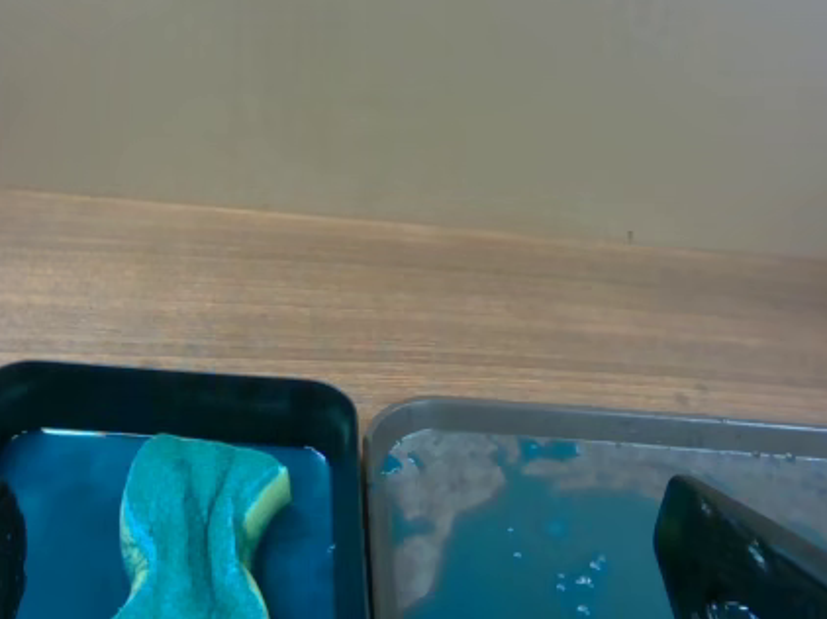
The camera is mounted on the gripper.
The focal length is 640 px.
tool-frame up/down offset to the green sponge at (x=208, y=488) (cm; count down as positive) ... 12.7
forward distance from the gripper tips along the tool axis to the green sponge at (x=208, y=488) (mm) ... 138
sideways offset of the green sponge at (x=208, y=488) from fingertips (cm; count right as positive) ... -5.7
